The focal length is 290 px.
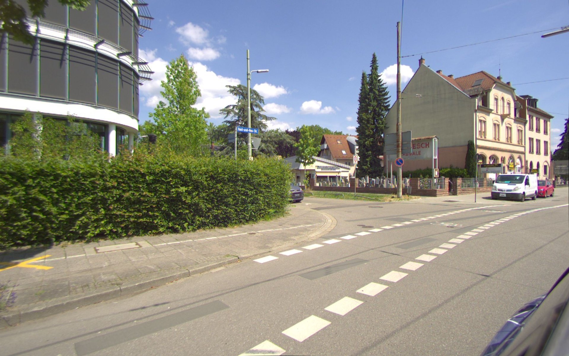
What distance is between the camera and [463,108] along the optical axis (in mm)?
34728

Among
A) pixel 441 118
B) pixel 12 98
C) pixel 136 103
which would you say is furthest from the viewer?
pixel 441 118

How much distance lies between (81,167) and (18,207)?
134 cm

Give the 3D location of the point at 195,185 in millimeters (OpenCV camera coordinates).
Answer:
(-2309, 292, 8004)

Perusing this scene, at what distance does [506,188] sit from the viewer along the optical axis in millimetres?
20954

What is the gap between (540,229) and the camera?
834 centimetres

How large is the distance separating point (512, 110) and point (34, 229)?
50.3 metres

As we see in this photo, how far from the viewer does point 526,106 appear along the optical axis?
42.5m

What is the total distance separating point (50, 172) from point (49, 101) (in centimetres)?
870

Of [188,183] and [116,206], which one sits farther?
[188,183]

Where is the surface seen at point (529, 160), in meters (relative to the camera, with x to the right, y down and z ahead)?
(36.51, -2.07, 43.15)

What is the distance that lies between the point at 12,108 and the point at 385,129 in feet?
136

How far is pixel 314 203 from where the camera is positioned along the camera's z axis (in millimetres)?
16549

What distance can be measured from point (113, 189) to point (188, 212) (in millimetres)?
1898

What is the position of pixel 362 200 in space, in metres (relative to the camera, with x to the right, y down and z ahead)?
(5.22, 1.62, 18.76)

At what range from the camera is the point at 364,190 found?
27552 millimetres

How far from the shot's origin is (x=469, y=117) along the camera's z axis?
34.2 metres

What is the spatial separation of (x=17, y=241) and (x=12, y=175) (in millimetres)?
1297

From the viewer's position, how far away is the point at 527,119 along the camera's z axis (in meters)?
41.9

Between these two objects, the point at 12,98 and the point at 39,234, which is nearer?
the point at 39,234

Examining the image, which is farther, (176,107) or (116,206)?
(176,107)

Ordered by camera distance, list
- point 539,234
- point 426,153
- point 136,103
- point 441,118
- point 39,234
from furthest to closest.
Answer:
point 441,118
point 426,153
point 136,103
point 539,234
point 39,234

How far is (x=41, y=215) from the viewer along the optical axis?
19.8 ft
